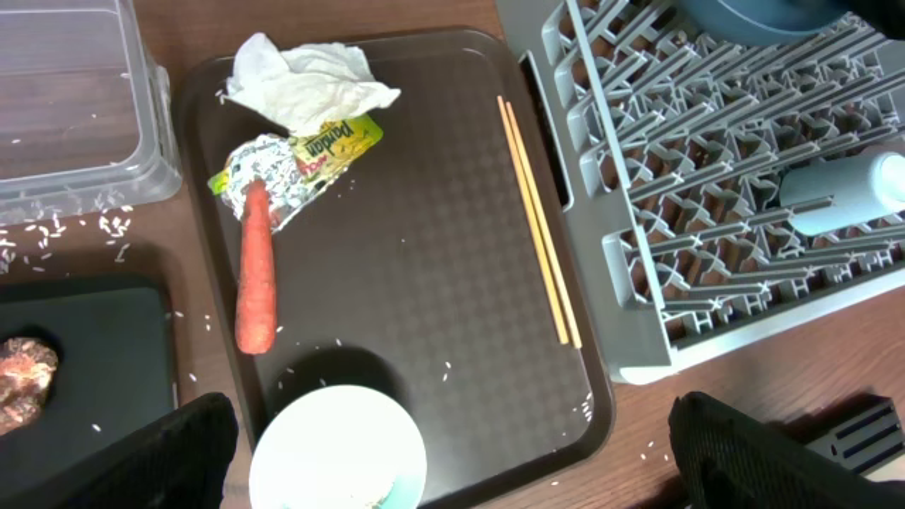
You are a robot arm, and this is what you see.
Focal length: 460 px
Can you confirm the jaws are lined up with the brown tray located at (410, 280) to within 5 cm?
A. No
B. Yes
A
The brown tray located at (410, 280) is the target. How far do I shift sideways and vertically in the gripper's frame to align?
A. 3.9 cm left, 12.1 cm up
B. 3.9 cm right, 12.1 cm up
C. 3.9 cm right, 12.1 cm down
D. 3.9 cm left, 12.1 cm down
D
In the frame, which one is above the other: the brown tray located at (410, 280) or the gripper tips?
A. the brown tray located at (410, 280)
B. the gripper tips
A
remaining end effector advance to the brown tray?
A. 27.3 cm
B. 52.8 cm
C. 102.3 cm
A
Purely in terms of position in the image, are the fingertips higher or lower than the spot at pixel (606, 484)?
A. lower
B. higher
B
